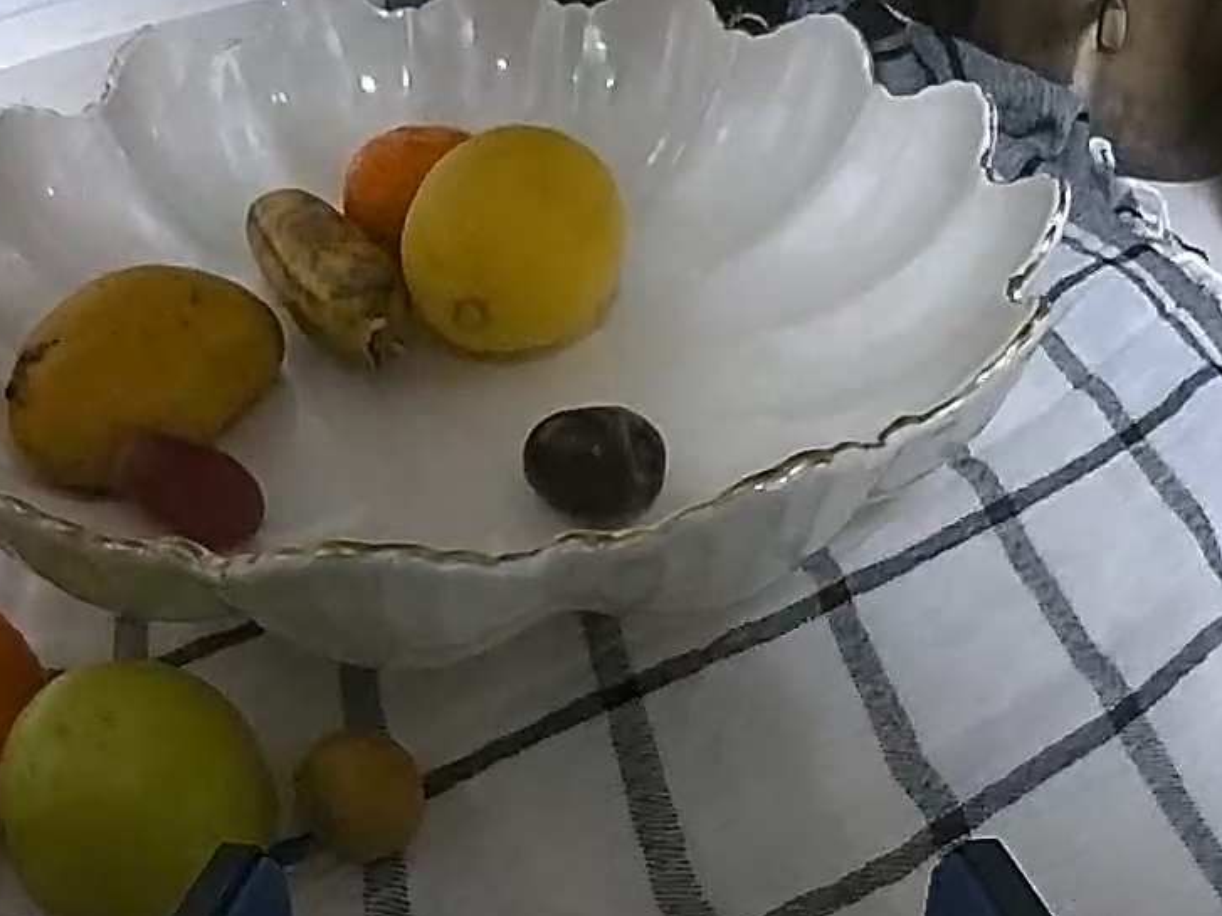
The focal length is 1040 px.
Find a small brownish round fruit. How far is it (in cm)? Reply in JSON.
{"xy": [362, 792], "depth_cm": 16.6}
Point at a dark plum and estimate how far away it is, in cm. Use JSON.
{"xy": [594, 464], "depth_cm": 20.9}
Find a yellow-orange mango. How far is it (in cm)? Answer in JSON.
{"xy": [148, 372], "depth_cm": 20.5}
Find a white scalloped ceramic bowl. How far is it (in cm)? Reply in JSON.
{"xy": [762, 162], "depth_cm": 30.0}
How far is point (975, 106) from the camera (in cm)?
25.0
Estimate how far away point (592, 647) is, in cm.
21.1
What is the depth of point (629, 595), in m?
0.162
